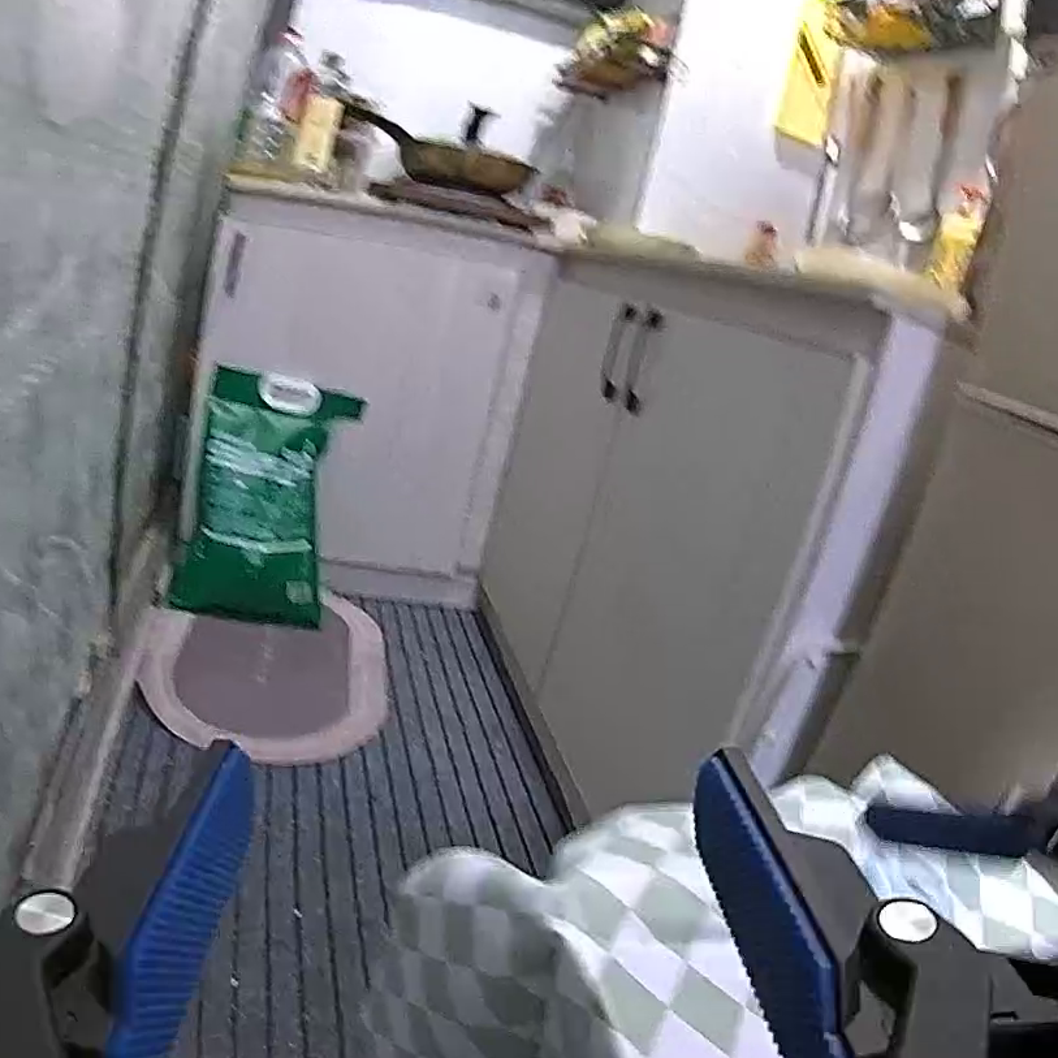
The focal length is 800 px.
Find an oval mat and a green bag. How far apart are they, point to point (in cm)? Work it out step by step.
Oval mat: pixel (272, 679), depth ≈ 117.6 cm
Green bag: pixel (260, 508), depth ≈ 129.2 cm
Difference across the image ≈ 27.1 cm
Depth difference = 129.2 − 117.6 = 11.6 cm
Distance = √(difference across the image² + depth difference²) = √(27.1² + 11.6²) = 29.5 cm
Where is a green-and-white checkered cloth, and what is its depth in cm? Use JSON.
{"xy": [610, 1005], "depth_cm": 23.4}
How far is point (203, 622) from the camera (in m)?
1.265
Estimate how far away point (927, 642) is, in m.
0.547
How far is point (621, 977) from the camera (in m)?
0.251
